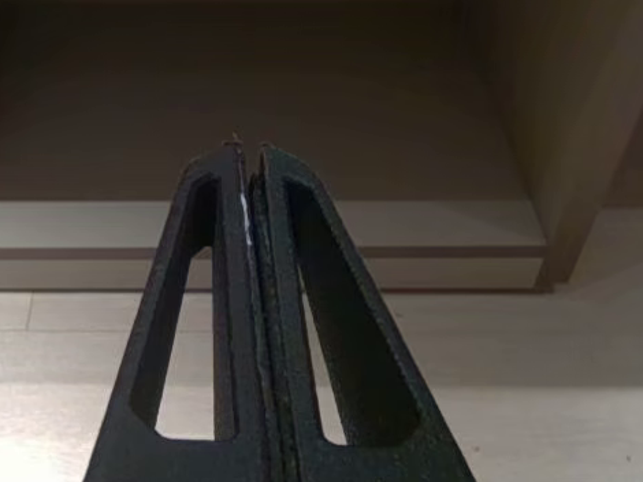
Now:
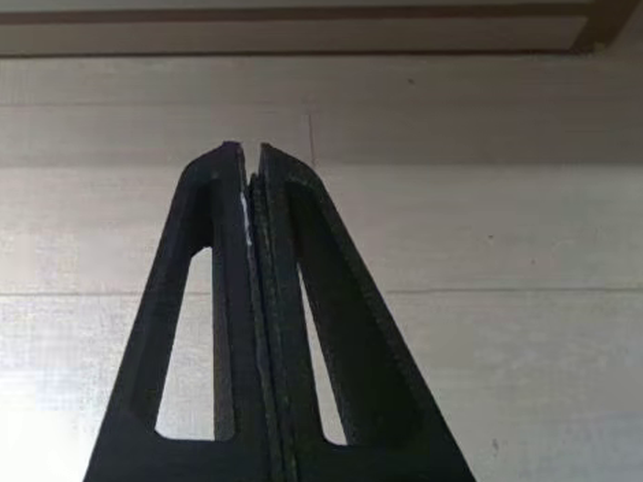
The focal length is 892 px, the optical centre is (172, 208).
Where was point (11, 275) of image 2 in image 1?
[35, 477]
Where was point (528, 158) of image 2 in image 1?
[504, 380]
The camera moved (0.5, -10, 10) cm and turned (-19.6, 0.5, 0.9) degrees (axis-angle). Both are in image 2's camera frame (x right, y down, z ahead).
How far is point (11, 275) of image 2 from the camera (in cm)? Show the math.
Match in image 1: (35, 477)
Lens distortion: small
Corrected for the turn = (35, 477) rotated by (19.6, -0.5, -0.9) degrees = (35, 166)
Parallax in y = 166 − 275 = -109 px
Pixels from centre = 166 − 208 = -42 px
Depth = (focal length × move down − pixels from centre × move ahead) / parallax = (892 × (-10) − (-42) × 10) / (-109) = (-8920 − (-420)) / (-109) = -8500 / (-109) = 78.0 cm
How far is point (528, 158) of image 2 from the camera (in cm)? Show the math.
Match in image 1: (504, 380)
Lens distortion: small
Corrected for the turn = (504, 380) rotated by (19.6, -0.5, -0.9) degrees = (493, 67)
Parallax in y = 67 − 158 = -91 px
Pixels from centre = 67 − 208 = -141 px
Depth = (focal length × move down − pixels from centre × move ahead) / parallax = (892 × (-10) − (-141) × 10) / (-91) = (-8920 − (-1410)) / (-91) = -7510 / (-91) = 82.5 cm
